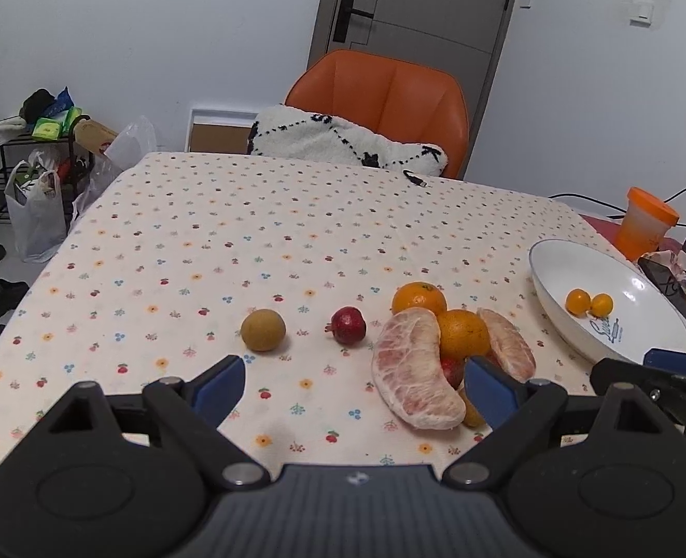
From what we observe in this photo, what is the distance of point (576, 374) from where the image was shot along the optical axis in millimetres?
268

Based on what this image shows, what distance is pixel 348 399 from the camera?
0.729 ft

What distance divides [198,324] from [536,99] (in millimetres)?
1596

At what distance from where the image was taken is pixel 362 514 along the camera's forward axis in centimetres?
5.1

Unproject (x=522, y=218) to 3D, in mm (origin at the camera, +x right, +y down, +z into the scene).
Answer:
(262, -87, 517)

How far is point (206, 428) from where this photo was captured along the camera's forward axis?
0.247ft

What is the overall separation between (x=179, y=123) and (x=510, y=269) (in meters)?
1.64

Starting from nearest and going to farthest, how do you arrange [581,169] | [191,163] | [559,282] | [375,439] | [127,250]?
[375,439] < [127,250] < [559,282] < [191,163] < [581,169]

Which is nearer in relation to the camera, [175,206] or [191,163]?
[175,206]

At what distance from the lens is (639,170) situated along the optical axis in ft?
2.87

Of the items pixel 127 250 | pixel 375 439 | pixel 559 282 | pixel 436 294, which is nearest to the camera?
pixel 375 439

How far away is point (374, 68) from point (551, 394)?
3.382 ft

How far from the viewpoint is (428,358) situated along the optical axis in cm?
22.4

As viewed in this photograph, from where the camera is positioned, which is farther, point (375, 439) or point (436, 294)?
point (436, 294)

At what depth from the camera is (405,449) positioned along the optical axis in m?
0.20

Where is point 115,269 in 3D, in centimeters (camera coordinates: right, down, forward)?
(-18.3, -0.6, 27.2)

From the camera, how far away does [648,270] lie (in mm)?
440

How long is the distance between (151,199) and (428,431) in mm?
348

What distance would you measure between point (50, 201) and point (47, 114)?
43.0 centimetres

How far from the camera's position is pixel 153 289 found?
0.868 ft

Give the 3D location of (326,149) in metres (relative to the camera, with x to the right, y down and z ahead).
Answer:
(-0.040, -0.298, 0.855)

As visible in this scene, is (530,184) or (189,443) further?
(530,184)

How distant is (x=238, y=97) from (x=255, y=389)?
5.345 ft
